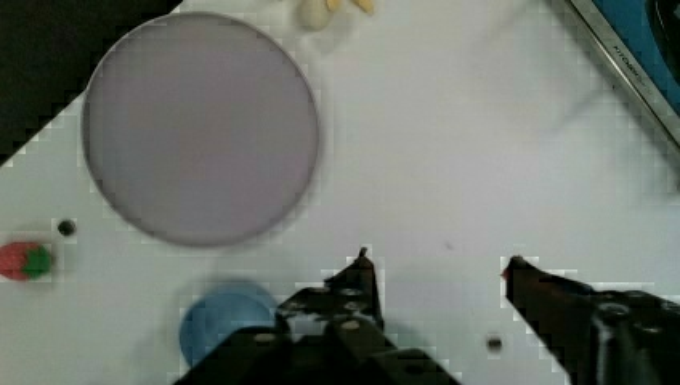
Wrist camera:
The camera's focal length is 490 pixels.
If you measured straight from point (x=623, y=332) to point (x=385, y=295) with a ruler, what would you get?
0.452 metres
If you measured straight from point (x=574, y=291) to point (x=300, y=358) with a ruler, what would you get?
0.080 metres
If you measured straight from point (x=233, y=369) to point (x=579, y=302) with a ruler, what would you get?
0.092 metres
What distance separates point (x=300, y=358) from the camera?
0.106 metres
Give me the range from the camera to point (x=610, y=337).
0.117 metres
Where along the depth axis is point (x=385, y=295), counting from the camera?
0.557 metres
